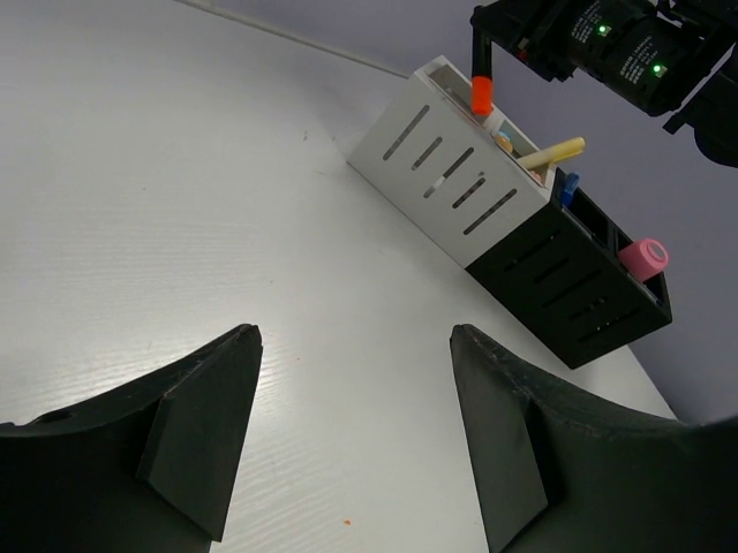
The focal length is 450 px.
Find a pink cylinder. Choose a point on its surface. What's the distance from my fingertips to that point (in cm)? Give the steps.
Where the fingertips would meet: at (354, 332), depth ≈ 14.9 cm
Pink cylinder: at (644, 256), depth ≈ 48.8 cm
Ahead = object depth - fingertip depth = 48.8 - 14.9 = 33.9 cm
Right of the fingertips ≈ 30.3 cm
Down from the fingertips ≈ -4.6 cm
Total distance = √(ahead² + right² + down²) = √(33.9² + 30.3² + (-4.6)²) = 45.7 cm
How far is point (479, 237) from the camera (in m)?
0.509
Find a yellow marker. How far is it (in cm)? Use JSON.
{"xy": [554, 151], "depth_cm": 50.2}
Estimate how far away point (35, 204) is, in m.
0.285
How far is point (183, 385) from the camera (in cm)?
9.2
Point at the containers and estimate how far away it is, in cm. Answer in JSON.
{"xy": [456, 184], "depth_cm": 48.5}
